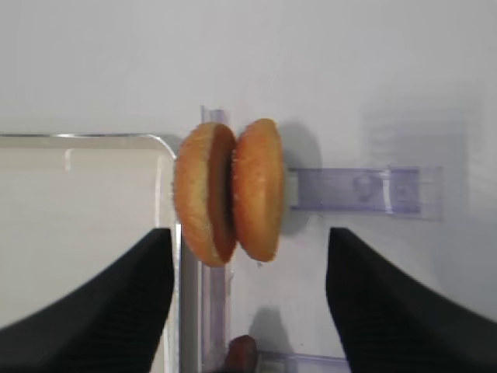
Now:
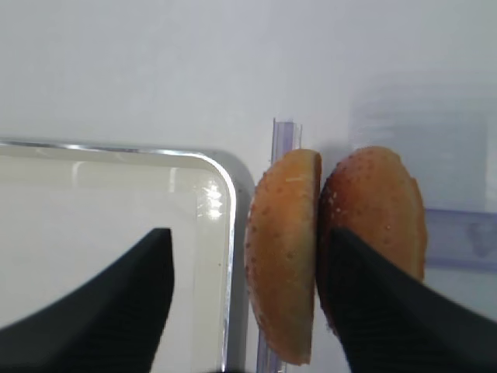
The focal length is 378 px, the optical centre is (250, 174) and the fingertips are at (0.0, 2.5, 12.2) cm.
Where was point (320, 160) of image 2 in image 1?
[230, 132]
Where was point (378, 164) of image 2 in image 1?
[257, 128]
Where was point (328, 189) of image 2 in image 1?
[233, 150]
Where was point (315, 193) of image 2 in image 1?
[212, 146]
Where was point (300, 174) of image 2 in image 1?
[204, 135]
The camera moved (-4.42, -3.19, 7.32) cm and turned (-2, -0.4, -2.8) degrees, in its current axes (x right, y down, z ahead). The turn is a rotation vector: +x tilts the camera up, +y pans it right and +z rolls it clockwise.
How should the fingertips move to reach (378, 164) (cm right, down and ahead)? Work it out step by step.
In image 1: (257, 128)
Lens distortion: small
With the camera's turn undone = (257, 128) rotated by (2, 0.4, 2.8) degrees = (262, 115)
Shift in x = 262 - 378 = -116 px
Pixels from centre = 262 - 250 = 12 px
Depth = (focal length * move right - pixels from centre * move ahead) / shift = (378 * (-4.42) - 12 * 7.32) / (-116) = (-1670.76 - 87.84) / (-116) = -1758.6 / (-116) = 15.2 cm
Right of the camera = (x - centre x) * depth / focal length = (378 - 250) * 15.2 / 378 = 5.1 cm
Down from the camera = (y - centre y) * depth / focal length = (164 - 174) * 15.2 / 378 = -0.4 cm
From the fingertips = (right, down, depth) - fingertips = (5.1, -0.4, 15.2) - (0.0, 2.5, 12.2) = (5.1, -2.9, 3.0) cm
Would closing now pinch that exact spot? no
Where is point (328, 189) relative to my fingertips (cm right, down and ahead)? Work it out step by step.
In image 1: (233, 150)
Lens distortion: small
With the camera's turn undone = (233, 150) rotated by (2, 0.4, 2.8) degrees = (237, 136)
Shift in x = 237 - 328 = -91 px
Pixels from centre = 237 - 250 = -13 px
Depth = (focal length * move right - pixels from centre * move ahead) / shift = (378 * (-4.42) - (-13) * 7.32) / (-91) = (-1670.76 - (-95.16)) / (-91) = -1575.6 / (-91) = 17.3 cm
Right of the camera = (x - centre x) * depth / focal length = (328 - 250) * 17.3 / 378 = 3.6 cm
Down from the camera = (y - centre y) * depth / focal length = (189 - 174) * 17.3 / 378 = 0.7 cm
From the fingertips = (right, down, depth) - fingertips = (3.6, 0.7, 17.3) - (0.0, 2.5, 12.2) = (3.6, -1.8, 5.1) cm
Would closing now pinch that exact spot? no
